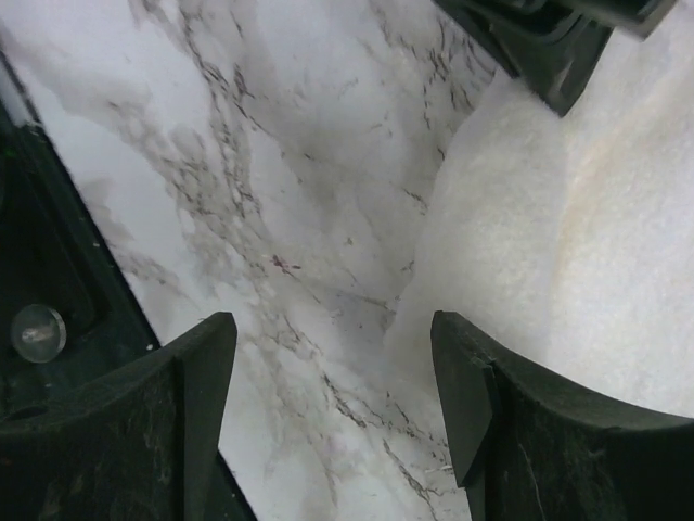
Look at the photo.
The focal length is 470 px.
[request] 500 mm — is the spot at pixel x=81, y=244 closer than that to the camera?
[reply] Yes
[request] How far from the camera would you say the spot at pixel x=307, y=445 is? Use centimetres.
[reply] Around 22.2 cm
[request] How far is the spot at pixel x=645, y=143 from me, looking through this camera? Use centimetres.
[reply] Around 18.7 cm
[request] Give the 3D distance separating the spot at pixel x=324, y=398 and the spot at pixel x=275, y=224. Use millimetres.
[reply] Around 85 mm
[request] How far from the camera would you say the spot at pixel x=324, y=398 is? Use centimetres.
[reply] Around 22.0 cm
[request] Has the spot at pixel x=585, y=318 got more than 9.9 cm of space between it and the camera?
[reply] Yes
